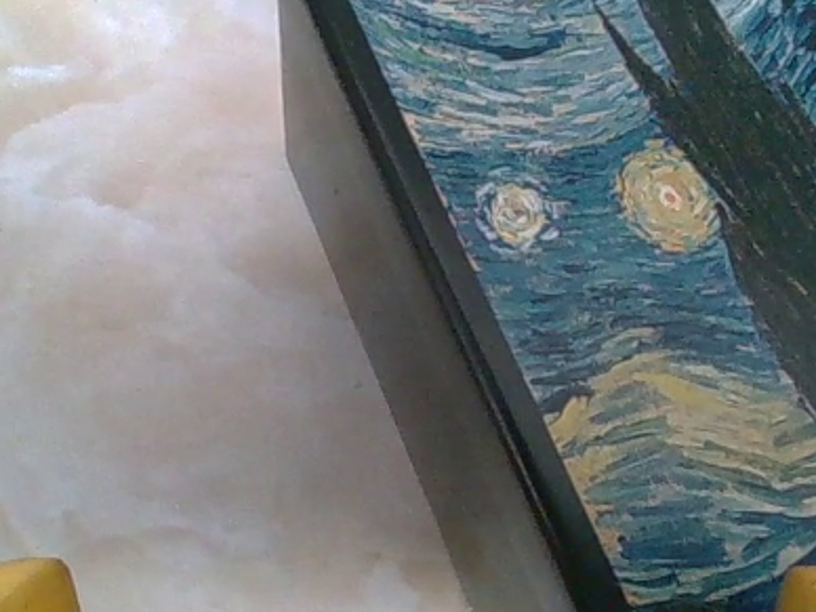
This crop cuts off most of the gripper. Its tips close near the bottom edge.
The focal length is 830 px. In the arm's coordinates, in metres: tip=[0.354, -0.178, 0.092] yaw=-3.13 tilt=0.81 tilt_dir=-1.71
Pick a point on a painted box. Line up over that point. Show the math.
Painted box: pixel (695, 114)
Going straight down, the gripper lands at: (360, 603)
Gap right in the picture ~ 0.037 m
Gap up in the picture ~ 0.065 m
Picture right, in the arm's axes = (cos(yaw), sin(yaw)) = (cos(-3.13), sin(-3.13)) = (-1.000, -0.012)
Picture up, in the arm's axes = (-sin(yaw), cos(yaw)) = (0.012, -1.000)
Move = gap right * picture right + gap up * picture up = 0.037 * (-1.000, -0.012) + 0.065 * (0.012, -1.000) = (-0.036, -0.065) m
Target = tip + move = (0.354, -0.178) + (-0.036, -0.065) = (0.318, -0.243) m
Length of the move = sqrt((-0.036)**2 + (-0.065)**2) = 0.074 m
Already lined up (within 0.02 m)? 0.074 >= 0.02, so no
